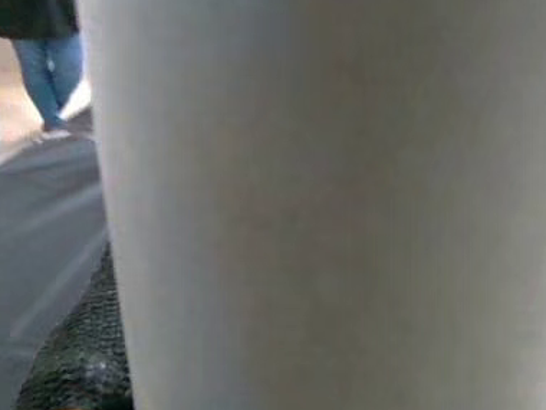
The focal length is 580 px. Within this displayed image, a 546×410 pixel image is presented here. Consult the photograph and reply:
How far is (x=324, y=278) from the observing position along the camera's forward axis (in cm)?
5.0

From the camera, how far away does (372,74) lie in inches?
1.67

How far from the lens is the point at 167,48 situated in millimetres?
45

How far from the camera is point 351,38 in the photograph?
0.136ft

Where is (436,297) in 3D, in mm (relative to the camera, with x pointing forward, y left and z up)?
(50, -13, -8)

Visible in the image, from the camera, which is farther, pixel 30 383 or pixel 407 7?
pixel 30 383

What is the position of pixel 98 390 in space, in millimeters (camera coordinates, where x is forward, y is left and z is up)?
(62, 18, -19)

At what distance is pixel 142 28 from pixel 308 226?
0.02 metres

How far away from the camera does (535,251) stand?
0.167ft

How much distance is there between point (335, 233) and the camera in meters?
0.05

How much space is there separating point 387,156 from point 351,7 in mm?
11

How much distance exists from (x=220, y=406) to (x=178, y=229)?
0.060 ft

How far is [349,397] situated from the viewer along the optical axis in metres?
0.05

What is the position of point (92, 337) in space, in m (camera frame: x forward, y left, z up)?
(0.065, 0.020, -0.015)

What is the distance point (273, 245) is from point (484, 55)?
0.02 meters

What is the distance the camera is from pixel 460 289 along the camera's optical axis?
50mm

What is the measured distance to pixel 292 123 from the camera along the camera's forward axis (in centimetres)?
4.4

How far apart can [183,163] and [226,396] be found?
0.02 metres

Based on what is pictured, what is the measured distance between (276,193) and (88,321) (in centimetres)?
3.3
